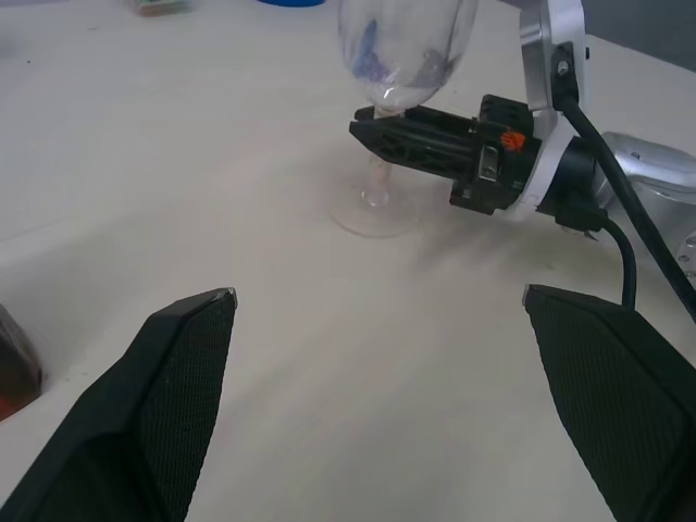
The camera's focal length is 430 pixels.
What's the distance from my viewpoint to the spot at pixel (313, 410)? 0.203 m
If I'm looking through this camera, how far away is the spot at pixel (367, 228)? 0.294 m
Estimate how far from the lens the spot at pixel (51, 234) is. 0.259 m
